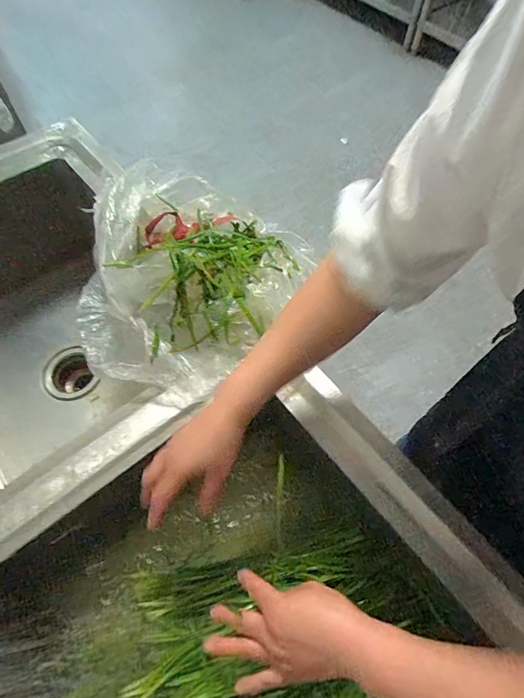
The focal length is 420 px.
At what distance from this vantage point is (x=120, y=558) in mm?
577

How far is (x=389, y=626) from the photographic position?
1.178ft

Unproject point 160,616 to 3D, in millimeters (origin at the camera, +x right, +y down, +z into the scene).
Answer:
(-131, 346, 536)

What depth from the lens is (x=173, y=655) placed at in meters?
0.52

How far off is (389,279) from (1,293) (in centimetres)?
73.7

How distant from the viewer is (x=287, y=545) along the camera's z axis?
1.922 ft

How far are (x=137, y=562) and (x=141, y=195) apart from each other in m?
0.55

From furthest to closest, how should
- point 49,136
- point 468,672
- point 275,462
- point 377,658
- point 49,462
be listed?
point 49,136 → point 275,462 → point 49,462 → point 377,658 → point 468,672

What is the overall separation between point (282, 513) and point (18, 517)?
340mm

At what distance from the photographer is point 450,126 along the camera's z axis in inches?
10.43

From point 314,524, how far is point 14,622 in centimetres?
40.3

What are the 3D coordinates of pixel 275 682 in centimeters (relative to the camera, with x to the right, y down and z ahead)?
(1.3, 32.1, 40.0)

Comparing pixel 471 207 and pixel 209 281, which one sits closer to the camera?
pixel 471 207

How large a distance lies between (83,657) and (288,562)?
0.28 metres

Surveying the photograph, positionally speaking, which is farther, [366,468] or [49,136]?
[49,136]

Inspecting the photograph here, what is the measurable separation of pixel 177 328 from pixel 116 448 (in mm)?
169

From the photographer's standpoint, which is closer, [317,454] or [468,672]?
[468,672]

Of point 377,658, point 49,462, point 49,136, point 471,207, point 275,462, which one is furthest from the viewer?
point 49,136

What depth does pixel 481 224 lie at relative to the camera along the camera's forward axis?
0.942ft

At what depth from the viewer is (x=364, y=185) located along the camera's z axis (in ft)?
1.30

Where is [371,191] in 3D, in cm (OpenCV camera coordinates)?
(10.4, -15.0, 39.6)

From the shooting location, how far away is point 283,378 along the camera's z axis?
0.45 metres

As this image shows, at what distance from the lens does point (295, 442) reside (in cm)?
65.3
